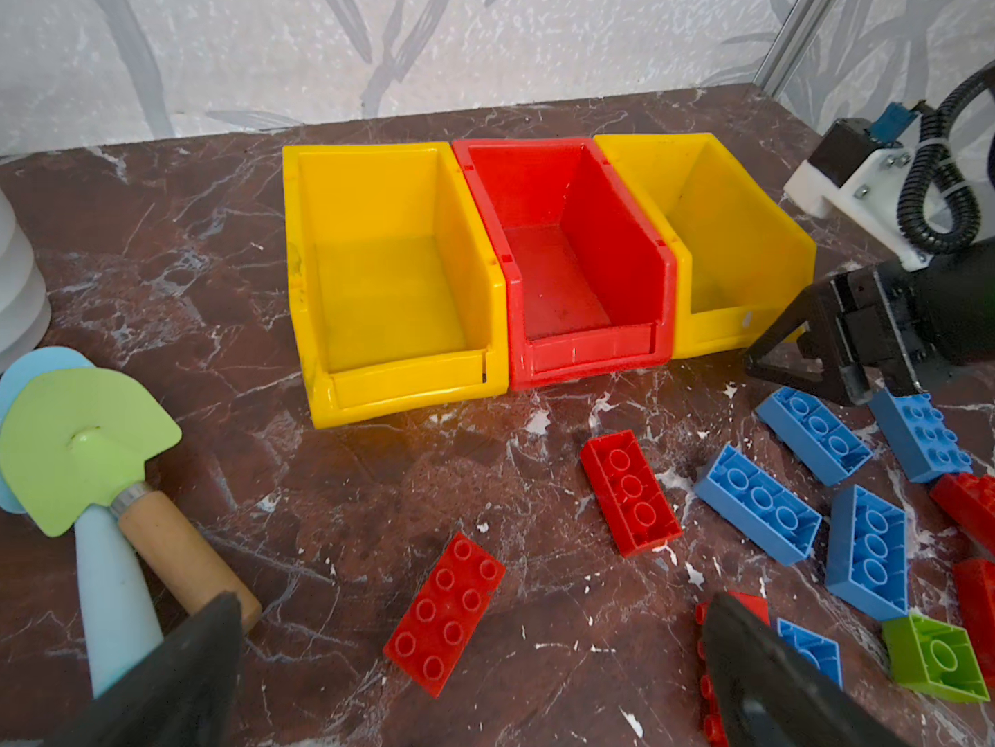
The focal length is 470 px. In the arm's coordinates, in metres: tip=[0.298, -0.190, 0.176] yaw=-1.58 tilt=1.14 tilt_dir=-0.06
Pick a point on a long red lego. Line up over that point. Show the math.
Long red lego: at (435, 628)
Spot straight below the gripper: (424, 702)
Offset right in the image: about 0.002 m
Offset up in the image: about 0.026 m
Image right, in the arm's axes = (cos(yaw), sin(yaw)) = (cos(-1.58), sin(-1.58)) = (-0.009, -1.000)
Image up, in the arm's axes = (-sin(yaw), cos(yaw)) = (1.000, -0.009)
Move = offset right * image right + offset up * image up = 0.002 * (-0.009, -1.000) + 0.026 * (1.000, -0.009) = (0.026, -0.002) m
Goal = tip + move = (0.298, -0.190) + (0.026, -0.002) = (0.324, -0.192) m
Length of the move = sqrt(0.026^2 + (-0.002)^2) = 0.026 m
Lined up already (within 0.02 m)? 0.026 >= 0.02, so no
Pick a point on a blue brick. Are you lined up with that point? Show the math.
Blue brick: at (772, 516)
Spot straight below the gripper: (424, 702)
Offset right in the image: about 0.203 m
Offset up in the image: about 0.084 m
Image right, in the arm's axes = (cos(yaw), sin(yaw)) = (cos(-1.58), sin(-1.58)) = (-0.009, -1.000)
Image up, in the arm's axes = (-sin(yaw), cos(yaw)) = (1.000, -0.009)
Move = offset right * image right + offset up * image up = 0.203 * (-0.009, -1.000) + 0.084 * (1.000, -0.009) = (0.082, -0.204) m
Goal = tip + move = (0.298, -0.190) + (0.082, -0.204) = (0.380, -0.394) m
Length of the move = sqrt(0.082^2 + (-0.204)^2) = 0.220 m
Lined up (within 0.02 m)? 0.220 >= 0.02, so no
